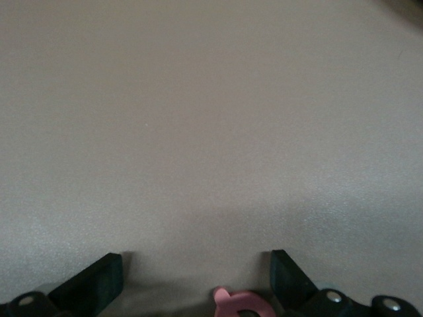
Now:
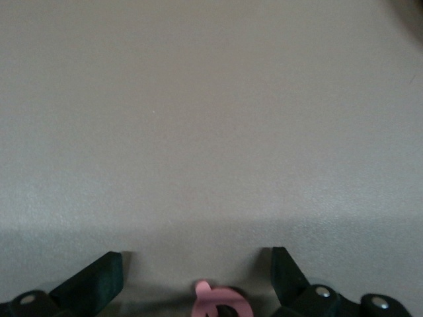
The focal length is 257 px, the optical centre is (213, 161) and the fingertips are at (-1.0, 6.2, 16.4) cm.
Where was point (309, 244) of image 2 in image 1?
[322, 235]
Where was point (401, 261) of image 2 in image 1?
[417, 239]
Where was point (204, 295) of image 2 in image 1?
[223, 302]
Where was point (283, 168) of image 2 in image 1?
[285, 163]
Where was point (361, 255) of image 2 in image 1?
[375, 239]
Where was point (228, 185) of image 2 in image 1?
[231, 187]
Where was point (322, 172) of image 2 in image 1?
[324, 161]
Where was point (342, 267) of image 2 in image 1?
[358, 253]
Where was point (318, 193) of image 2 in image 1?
[323, 182]
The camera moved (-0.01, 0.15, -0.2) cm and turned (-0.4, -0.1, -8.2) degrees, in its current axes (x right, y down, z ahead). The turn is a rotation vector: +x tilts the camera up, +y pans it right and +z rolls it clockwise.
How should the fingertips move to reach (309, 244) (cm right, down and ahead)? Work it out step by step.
Match in image 1: (322, 235)
Lens distortion: small
Without the rotation = (322, 235) rotated by (0.4, 0.1, 8.2) degrees = (311, 248)
Parallax in y = 248 - 244 = 4 px, too small to triangulate
Depth ~ 14.9 cm
Right of the camera = (x - centre x) * depth / focal length = (309 - 213) * 14.9 / 257 = 5.6 cm
Down from the camera = (y - centre y) * depth / focal length = (244 - 161) * 14.9 / 257 = 4.8 cm
Offset = (right, down, depth) - fingertips = (5.6, 4.8, 14.9) - (-1.0, 6.2, 16.4) = (6.6, -1.4, -1.5) cm
Between the fingers? no
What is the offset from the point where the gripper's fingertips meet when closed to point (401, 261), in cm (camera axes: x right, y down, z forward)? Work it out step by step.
Match in image 1: (417, 239)
Lens distortion: small
Without the rotation = (417, 239) rotated by (0.4, 0.1, 8.2) degrees = (404, 265)
Parallax in y = 265 - 261 = 4 px, too small to triangulate
Depth ~ 15.1 cm
Right of the camera ~ 11.2 cm
Down from the camera ~ 5.9 cm
Offset = (right, down, depth) - fingertips = (11.2, 5.9, 15.1) - (-1.0, 6.2, 16.4) = (12.2, -0.3, -1.3) cm
Between the fingers? no
